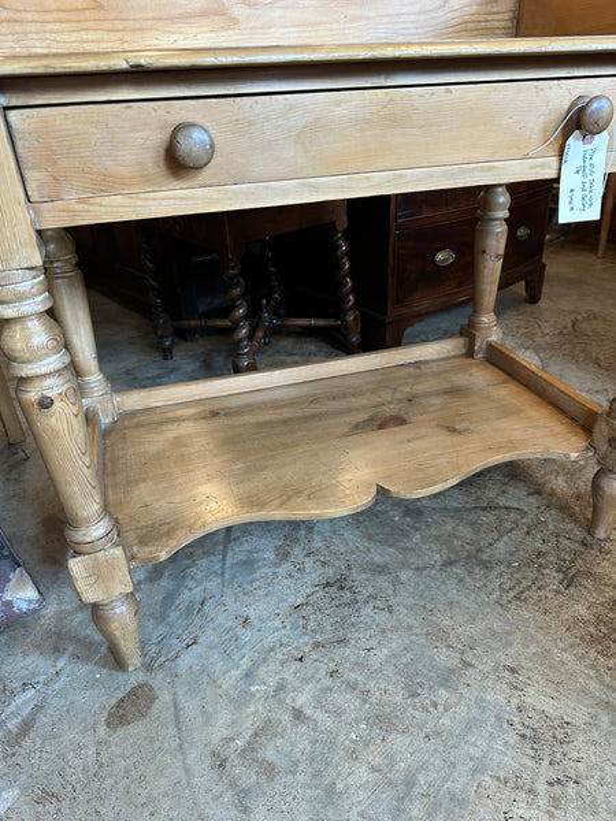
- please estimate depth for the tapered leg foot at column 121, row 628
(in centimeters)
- The depth is 115.3 centimeters.
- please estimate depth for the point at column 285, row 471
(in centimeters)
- The depth is 126.7 centimeters.
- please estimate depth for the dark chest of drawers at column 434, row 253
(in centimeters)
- The depth is 205.8 centimeters.
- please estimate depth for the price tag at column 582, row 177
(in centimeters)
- The depth is 110.5 centimeters.
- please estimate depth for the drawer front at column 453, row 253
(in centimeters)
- The depth is 210.5 centimeters.
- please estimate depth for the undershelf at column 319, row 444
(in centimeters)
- The depth is 133.7 centimeters.
